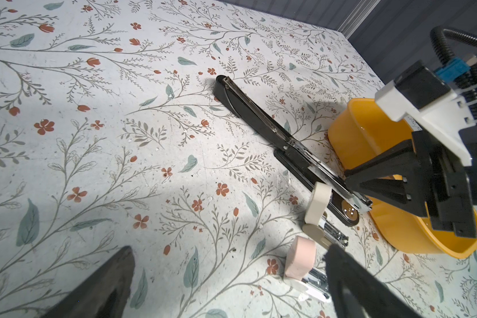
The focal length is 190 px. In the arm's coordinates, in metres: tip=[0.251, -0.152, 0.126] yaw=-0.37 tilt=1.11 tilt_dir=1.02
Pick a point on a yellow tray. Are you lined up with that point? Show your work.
Yellow tray: at (364, 133)
Spot straight below the gripper: (186, 274)
Error right in the picture ≈ 0.244 m
Error up in the picture ≈ 0.171 m
Picture right, in the arm's axes = (cos(yaw), sin(yaw)) = (cos(-0.37), sin(-0.37)) = (0.932, -0.362)
Picture up, in the arm's axes = (-sin(yaw), cos(yaw)) = (0.362, 0.932)
Move = error right × picture right + error up × picture up = 0.244 × (0.932, -0.362) + 0.171 × (0.362, 0.932) = (0.289, 0.071) m
Goal = tip + move = (0.251, -0.152) + (0.289, 0.071) = (0.540, -0.081) m
Distance to move = √(0.289² + 0.071²) = 0.298 m
Lined up (within 0.02 m)? 0.298 ≥ 0.02, so no
